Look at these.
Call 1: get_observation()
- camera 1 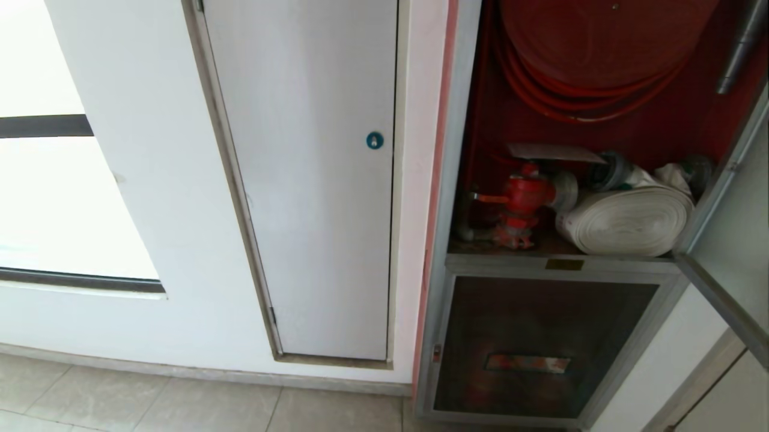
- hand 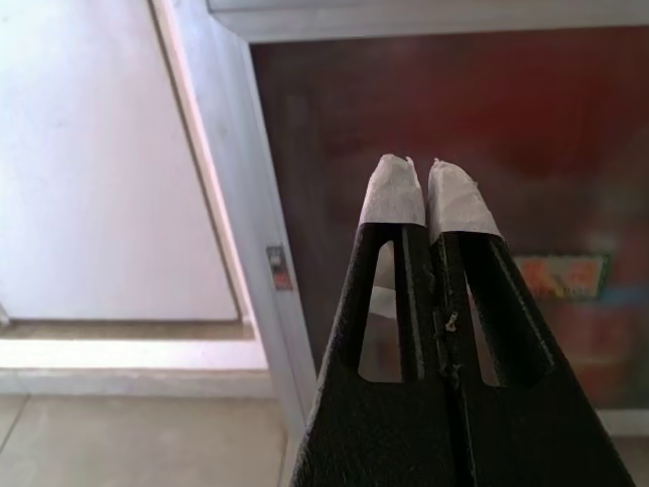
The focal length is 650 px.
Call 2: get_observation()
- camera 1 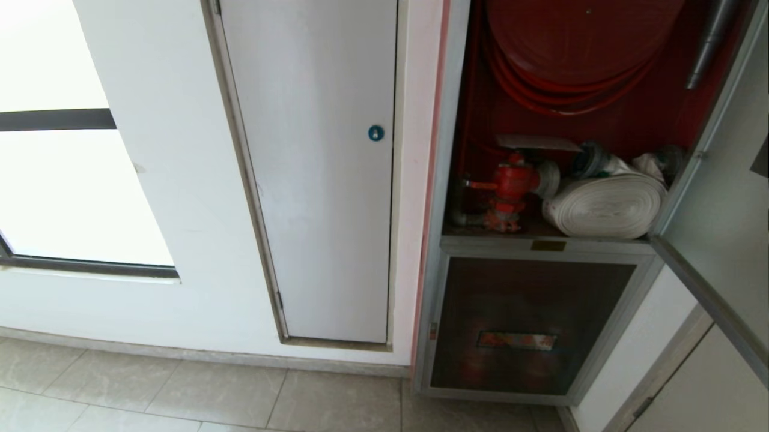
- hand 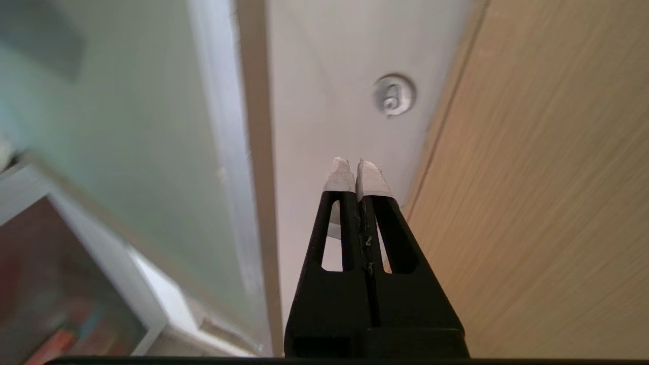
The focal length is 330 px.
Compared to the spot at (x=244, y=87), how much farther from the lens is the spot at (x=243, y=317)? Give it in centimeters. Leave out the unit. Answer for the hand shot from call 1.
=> 60
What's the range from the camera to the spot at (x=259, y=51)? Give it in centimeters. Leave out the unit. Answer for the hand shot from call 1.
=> 70
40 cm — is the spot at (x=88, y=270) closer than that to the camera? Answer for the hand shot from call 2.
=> No.
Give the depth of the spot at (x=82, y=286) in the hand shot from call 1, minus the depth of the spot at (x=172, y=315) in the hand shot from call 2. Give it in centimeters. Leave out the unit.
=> 19
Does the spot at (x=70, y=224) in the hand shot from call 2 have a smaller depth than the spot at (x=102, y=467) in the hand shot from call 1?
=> Yes.
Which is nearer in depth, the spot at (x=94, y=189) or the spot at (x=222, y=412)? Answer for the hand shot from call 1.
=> spot at (x=94, y=189)
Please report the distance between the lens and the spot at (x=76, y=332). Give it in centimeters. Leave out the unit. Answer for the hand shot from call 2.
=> 81
